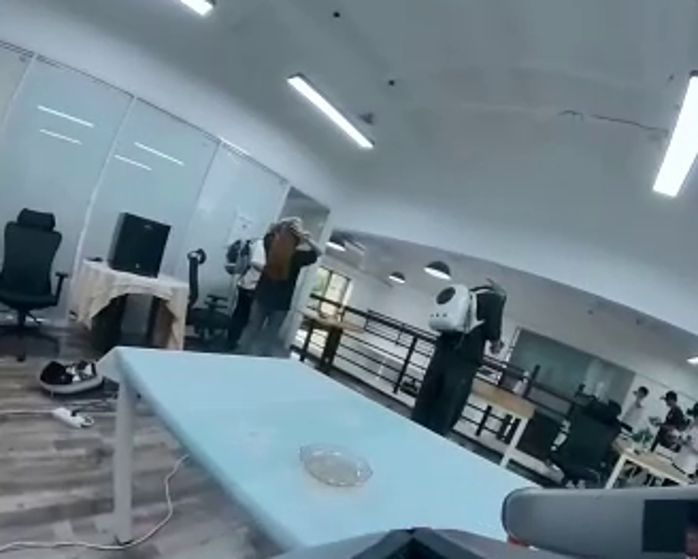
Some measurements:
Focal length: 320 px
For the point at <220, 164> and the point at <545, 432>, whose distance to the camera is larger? the point at <220, 164>
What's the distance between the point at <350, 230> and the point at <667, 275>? 415 centimetres
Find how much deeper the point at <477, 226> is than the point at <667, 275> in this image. 140 centimetres
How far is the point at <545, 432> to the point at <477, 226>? 263 centimetres
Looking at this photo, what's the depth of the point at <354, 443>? 75 centimetres
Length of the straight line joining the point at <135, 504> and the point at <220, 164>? 356 centimetres
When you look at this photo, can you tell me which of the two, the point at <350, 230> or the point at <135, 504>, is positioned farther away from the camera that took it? the point at <350, 230>
